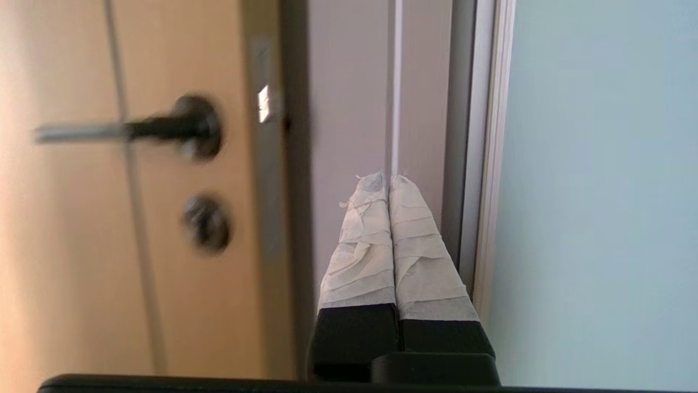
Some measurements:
Along the camera's viewing axis, the surface at [635, 174] is 28.3 cm out.
In this image, the depth of the surface at [648, 241] is roughly 28.3 cm.
The surface at [667, 361] lies at roughly 28.5 cm from the camera.
Along the camera's viewing axis, the surface at [614, 35] is 27.6 cm out.
